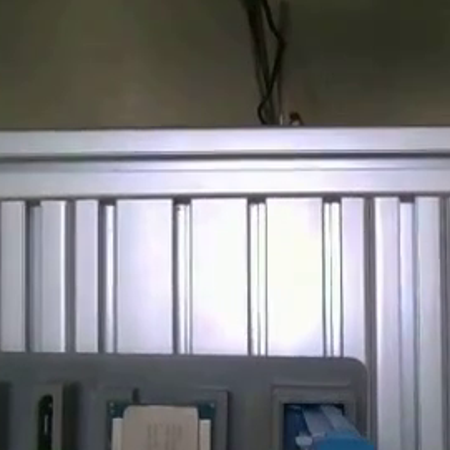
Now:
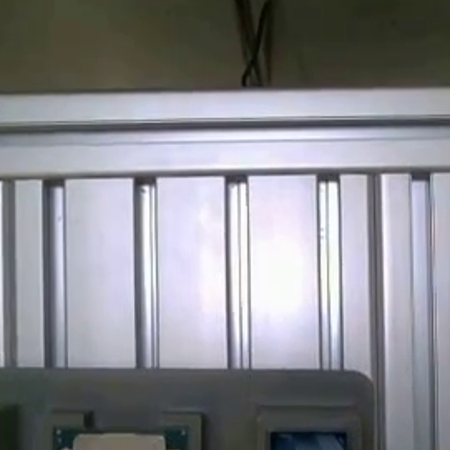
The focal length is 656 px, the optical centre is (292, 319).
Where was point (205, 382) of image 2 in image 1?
[229, 366]
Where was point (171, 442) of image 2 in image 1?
[203, 413]
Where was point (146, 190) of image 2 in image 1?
[182, 208]
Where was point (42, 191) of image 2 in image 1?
[97, 209]
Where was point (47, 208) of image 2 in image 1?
[101, 222]
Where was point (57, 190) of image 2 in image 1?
[109, 207]
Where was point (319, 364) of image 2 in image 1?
[323, 352]
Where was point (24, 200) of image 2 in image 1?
[82, 216]
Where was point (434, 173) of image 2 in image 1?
[418, 197]
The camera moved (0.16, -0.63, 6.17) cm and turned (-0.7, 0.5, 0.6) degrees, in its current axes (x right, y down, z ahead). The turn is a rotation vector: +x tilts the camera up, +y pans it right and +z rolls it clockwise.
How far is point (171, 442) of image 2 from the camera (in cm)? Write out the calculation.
Match in image 1: (203, 413)
Lens distortion: small
Corrected for the turn = (203, 413) rotated by (0.7, -0.5, -0.6) degrees = (198, 406)
Parallax in y = 406 - 442 = -36 px
Pixels from centre = 406 - 319 = 87 px
Depth = (focal length * move down - pixels from centre * move ahead) / parallax = (656 * (-0.63) - 87 * 6.17) / (-36) = (-413.28 - 536.79) / (-36) = -950.07 / (-36) = 26.4 cm
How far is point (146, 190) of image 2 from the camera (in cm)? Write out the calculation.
Match in image 1: (182, 208)
Lens distortion: small
Corrected for the turn = (182, 208) rotated by (0.7, -0.5, -0.6) degrees = (175, 201)
Parallax in x = 175 - 146 = 29 px
Pixels from centre = 175 - 292 = -117 px
Depth = (focal length * move right - pixels from centre * move ahead) / parallax = (656 * 0.16 - (-117) * 6.17) / 29 = (104.96 - (-721.89)) / 29 = 826.85 / 29 = 28.5 cm
